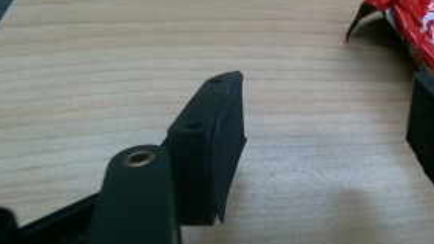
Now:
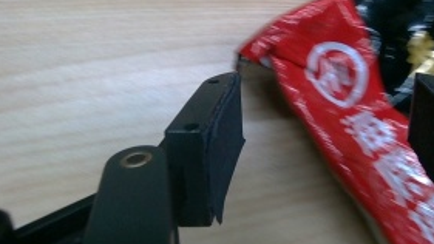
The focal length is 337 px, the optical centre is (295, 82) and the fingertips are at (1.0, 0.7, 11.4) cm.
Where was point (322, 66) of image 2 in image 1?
out of view
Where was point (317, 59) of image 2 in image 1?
[430, 22]
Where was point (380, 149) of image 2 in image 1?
out of view
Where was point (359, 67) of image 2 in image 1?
out of view
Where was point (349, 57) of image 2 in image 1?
out of view
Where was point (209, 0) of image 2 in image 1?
out of view
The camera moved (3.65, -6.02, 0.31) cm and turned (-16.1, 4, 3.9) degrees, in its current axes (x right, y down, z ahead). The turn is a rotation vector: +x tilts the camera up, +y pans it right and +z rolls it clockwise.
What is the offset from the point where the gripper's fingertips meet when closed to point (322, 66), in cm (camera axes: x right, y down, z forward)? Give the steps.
Match in image 1: out of view, so can't triangulate
Depth by eye ≈ 13.3 cm
Right of the camera = (x - centre x) × depth / focal length = (322 - 295) × 13.3 / 337 = 1.1 cm
Down from the camera = (y - centre y) × depth / focal length = (66 - 82) × 13.3 / 337 = -0.6 cm
From the fingertips = (right, down, depth) - fingertips = (1.1, -0.6, 13.3) - (1.0, 0.7, 11.4) = (0.1, -1.3, 1.9) cm
Is that point where the fingertips would close? no
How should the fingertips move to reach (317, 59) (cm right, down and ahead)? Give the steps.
Match in image 1: (430, 22)
Lens distortion: small
Without the rotation = (430, 22) rotated by (16.1, -4, -3.9) degrees = (407, -90)
Parallax in y = -90 - 59 = -149 px
Pixels from centre = -90 - 82 = -172 px
Depth = (focal length × move down - pixels from centre × move ahead) / parallax = (337 × (-6.02) - (-172) × 0.31) / (-149) = (-2028.74 - (-53.32)) / (-149) = -1975.42 / (-149) = 13.3 cm
Right of the camera = (x - centre x) × depth / focal length = (317 - 295) × 13.3 / 337 = 0.9 cm
Down from the camera = (y - centre y) × depth / focal length = (59 - 82) × 13.3 / 337 = -0.9 cm
From the fingertips = (right, down, depth) - fingertips = (0.9, -0.9, 13.3) - (1.0, 0.7, 11.4) = (-0.1, -1.6, 1.9) cm
Is that point where the fingertips would close? no
